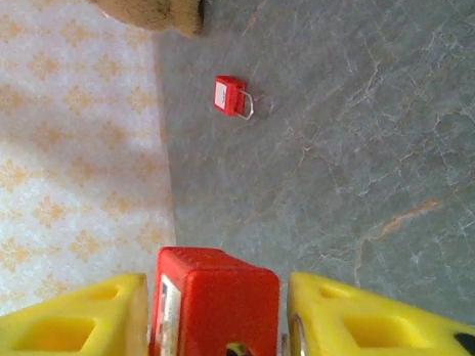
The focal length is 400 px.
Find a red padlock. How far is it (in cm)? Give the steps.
Pixel: (229, 98)
Edge pixels: (232, 115), (236, 78)
Span in the image = √((236 - 232)² + (115 - 78)²) = 37 px
Real span ≈ 4.3 cm
Depth = focal length × real span / span in the image = 400 × 4.3 / 37 = 46.5 cm
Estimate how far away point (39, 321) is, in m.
0.070
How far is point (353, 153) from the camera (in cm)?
29.3
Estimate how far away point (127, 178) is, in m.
0.803
